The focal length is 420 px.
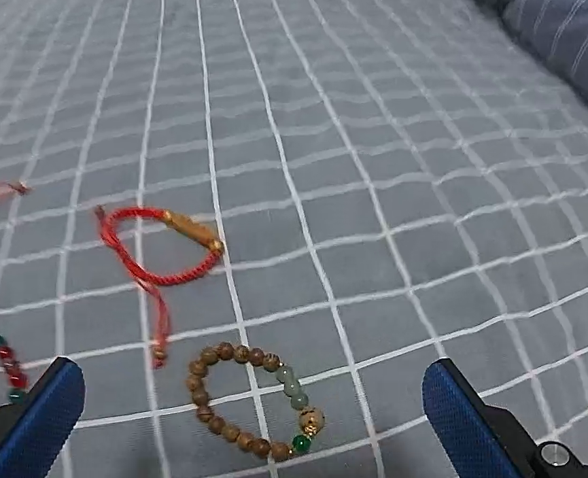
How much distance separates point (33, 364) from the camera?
183mm

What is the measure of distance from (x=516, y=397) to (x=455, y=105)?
0.825 feet

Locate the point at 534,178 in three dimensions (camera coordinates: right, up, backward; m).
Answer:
(0.183, 0.046, -0.278)

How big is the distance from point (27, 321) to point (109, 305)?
0.052 meters

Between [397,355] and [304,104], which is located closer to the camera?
[397,355]

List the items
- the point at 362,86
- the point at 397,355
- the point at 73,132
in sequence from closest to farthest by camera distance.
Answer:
the point at 397,355, the point at 73,132, the point at 362,86

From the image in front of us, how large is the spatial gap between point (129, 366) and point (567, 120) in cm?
41.7

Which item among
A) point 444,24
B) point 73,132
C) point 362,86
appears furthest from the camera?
point 444,24

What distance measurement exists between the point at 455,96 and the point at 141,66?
1.002 ft

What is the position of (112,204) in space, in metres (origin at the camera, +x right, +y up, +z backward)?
(-0.117, 0.023, -0.254)

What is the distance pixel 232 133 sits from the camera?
303 millimetres

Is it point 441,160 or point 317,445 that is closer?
point 317,445

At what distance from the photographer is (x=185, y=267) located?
226 millimetres

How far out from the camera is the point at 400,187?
269 mm

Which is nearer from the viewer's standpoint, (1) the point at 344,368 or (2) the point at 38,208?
(1) the point at 344,368

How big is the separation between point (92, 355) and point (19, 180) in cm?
16.9

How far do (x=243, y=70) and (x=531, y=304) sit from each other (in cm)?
31.2

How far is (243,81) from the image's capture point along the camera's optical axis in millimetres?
357

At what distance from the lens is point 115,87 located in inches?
13.87

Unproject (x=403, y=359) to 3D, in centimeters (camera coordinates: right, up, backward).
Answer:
(5.6, -6.0, -20.2)

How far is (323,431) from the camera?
0.179 meters

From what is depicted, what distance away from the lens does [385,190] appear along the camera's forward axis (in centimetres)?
26.7

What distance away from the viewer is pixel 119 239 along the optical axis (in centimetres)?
23.6
